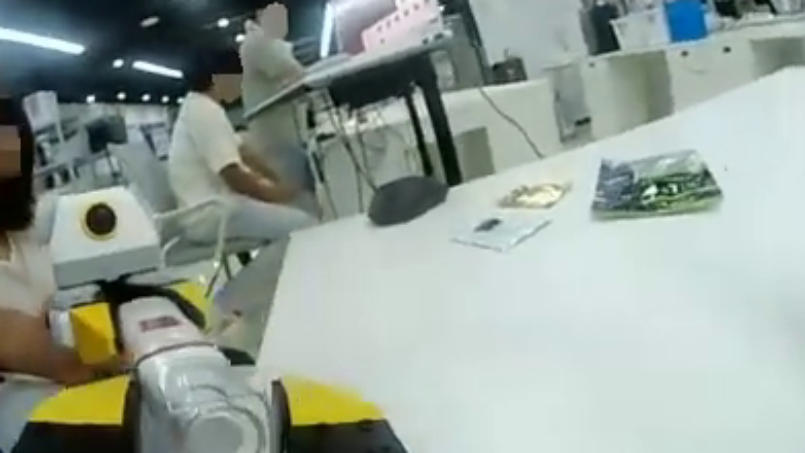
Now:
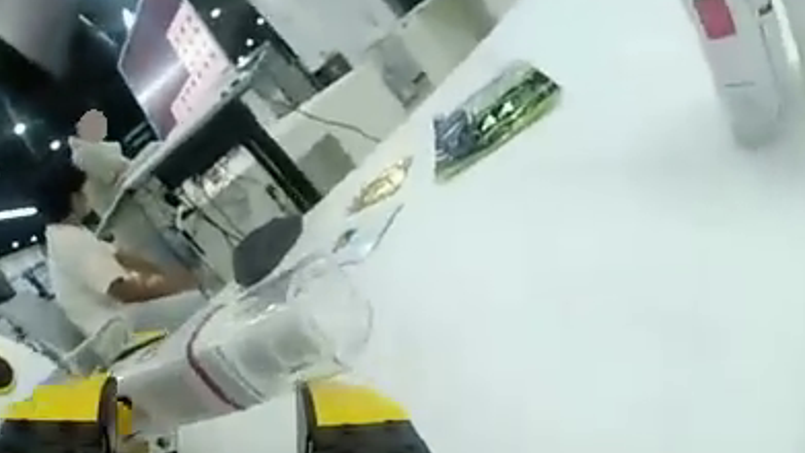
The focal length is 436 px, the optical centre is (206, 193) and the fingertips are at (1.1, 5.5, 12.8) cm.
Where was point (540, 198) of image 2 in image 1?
[671, 278]
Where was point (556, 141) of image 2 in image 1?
[701, 239]
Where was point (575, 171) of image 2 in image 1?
[707, 273]
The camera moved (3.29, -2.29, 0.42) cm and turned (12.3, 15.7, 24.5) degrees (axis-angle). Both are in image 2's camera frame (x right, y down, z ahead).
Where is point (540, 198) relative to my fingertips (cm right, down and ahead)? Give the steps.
In image 1: (671, 278)
Lens distortion: too large to triangulate
Depth ~ 18.0 cm
Right of the camera ~ 17.6 cm
Down from the camera ~ 0.3 cm
From the fingertips = (right, down, depth) - fingertips = (17.6, 0.3, 18.0) - (1.1, 5.5, 12.8) = (16.5, -5.2, 5.2) cm
Between the fingers? no
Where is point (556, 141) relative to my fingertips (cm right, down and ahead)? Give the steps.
In image 1: (701, 239)
Lens distortion: too large to triangulate
Depth ~ 20.4 cm
Right of the camera ~ 21.7 cm
Down from the camera ~ -3.2 cm
From the fingertips = (right, down, depth) - fingertips = (21.7, -3.2, 20.4) - (1.1, 5.5, 12.8) = (20.6, -8.7, 7.6) cm
Between the fingers? no
